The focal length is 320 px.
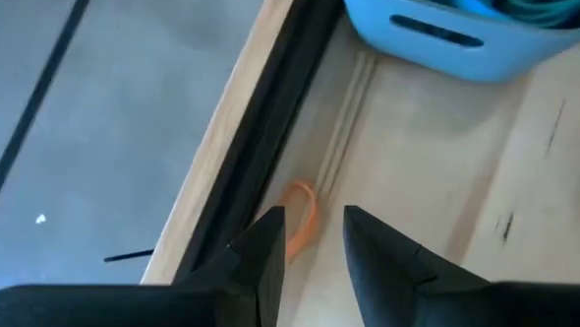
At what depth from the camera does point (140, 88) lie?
3.982 feet

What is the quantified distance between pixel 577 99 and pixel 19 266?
165.4 centimetres

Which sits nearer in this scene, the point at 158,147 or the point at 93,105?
the point at 158,147

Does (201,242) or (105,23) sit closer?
(201,242)

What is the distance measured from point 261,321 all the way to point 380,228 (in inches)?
1.62

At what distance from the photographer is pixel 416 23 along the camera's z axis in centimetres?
11.9

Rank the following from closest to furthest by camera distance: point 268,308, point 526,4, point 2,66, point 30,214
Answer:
1. point 268,308
2. point 526,4
3. point 30,214
4. point 2,66

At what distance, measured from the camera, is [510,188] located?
0.452 ft

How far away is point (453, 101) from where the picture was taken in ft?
0.49

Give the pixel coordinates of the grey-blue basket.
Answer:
[464, 35]

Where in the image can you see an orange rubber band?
[302,212]

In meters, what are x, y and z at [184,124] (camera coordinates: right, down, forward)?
(-0.380, -0.140, 1.146)

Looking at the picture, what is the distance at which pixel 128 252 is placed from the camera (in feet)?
3.68

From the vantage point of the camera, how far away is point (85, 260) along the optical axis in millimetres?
1157

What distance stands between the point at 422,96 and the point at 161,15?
134.6 centimetres

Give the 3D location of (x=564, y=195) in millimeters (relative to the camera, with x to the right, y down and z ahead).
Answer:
(116, 14, 133)

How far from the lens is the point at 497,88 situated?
145mm

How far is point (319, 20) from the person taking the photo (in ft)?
0.51

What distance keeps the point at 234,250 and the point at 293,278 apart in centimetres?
8.9
